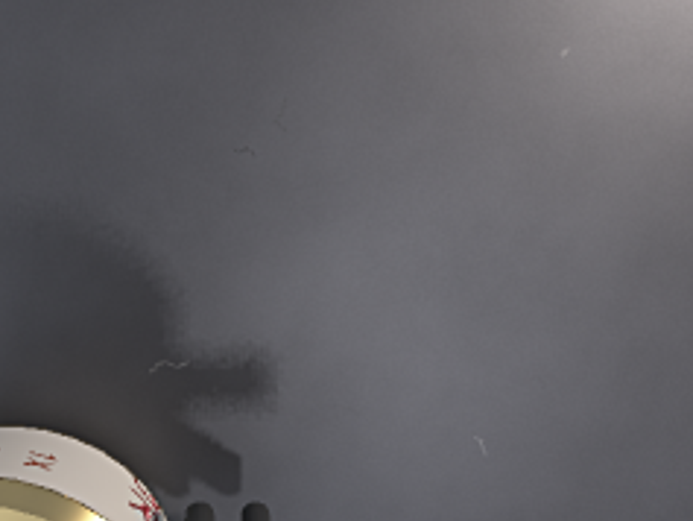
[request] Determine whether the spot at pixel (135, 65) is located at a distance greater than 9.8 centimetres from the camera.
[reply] yes
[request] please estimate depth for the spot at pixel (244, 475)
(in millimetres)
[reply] Maybe 176 millimetres.
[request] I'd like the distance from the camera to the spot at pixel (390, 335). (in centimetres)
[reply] Approximately 17.7 centimetres.
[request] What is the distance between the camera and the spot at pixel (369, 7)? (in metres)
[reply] About 0.163 metres.
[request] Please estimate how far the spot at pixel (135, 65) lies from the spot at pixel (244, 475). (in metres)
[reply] Best guess: 0.105 metres.
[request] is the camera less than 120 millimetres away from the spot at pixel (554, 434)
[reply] no
